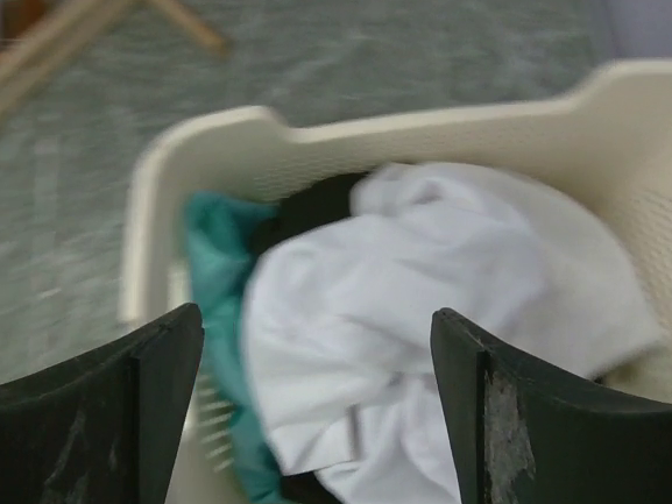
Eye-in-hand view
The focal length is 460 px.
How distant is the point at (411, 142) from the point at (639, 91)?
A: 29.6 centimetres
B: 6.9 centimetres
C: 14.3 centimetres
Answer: C
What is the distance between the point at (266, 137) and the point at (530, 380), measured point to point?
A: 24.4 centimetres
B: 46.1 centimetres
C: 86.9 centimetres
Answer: A
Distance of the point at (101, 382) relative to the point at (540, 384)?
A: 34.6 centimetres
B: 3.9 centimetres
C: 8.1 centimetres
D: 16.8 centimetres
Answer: C
